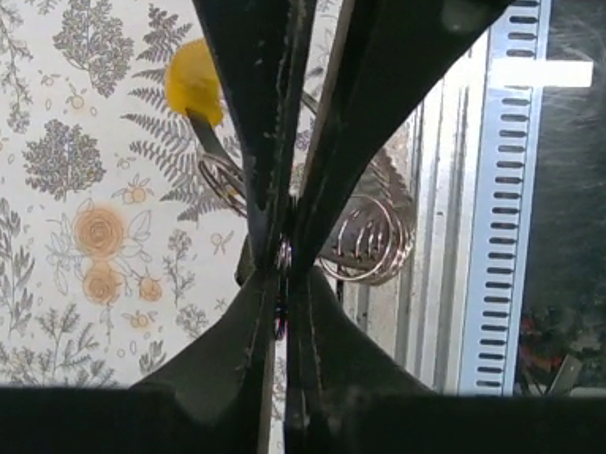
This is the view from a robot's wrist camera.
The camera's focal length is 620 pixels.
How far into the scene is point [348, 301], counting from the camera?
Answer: 18.1 in
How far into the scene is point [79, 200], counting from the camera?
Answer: 18.0 in
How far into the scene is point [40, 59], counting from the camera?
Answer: 17.3 in
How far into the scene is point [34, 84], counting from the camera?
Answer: 17.5 in
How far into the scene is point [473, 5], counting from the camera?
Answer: 2.9 in
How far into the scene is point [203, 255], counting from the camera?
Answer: 18.1 in
